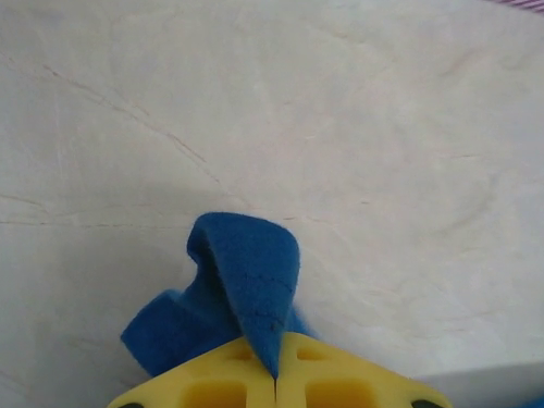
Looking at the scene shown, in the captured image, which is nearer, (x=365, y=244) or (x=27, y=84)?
(x=27, y=84)

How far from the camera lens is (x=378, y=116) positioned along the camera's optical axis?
229 millimetres

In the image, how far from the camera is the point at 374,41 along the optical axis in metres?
0.23

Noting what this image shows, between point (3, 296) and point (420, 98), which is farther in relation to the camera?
point (420, 98)

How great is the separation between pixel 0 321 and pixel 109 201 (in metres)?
0.06

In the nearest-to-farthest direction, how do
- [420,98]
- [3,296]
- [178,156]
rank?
[3,296]
[178,156]
[420,98]

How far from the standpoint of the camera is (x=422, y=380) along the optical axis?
22.0 cm

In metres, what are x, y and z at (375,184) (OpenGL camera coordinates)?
(0.054, 0.010, -0.224)

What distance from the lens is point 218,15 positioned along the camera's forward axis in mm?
203

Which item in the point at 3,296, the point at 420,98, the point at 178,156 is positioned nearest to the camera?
the point at 3,296

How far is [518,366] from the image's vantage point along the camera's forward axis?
0.24 metres

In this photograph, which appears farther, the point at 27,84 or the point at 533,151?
the point at 533,151

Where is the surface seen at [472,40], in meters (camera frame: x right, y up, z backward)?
(0.125, 0.102, -0.263)

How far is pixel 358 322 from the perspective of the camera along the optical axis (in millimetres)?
210

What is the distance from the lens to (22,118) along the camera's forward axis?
167mm

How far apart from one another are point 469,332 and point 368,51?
0.538 feet

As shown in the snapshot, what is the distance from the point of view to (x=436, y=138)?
0.796 ft

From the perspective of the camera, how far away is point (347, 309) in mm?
209

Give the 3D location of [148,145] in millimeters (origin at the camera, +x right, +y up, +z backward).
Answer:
(-53, 25, -184)

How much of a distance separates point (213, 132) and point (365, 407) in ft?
0.48

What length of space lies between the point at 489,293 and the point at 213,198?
6.57 inches

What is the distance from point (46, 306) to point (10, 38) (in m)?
0.11

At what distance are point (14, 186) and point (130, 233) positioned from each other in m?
0.05
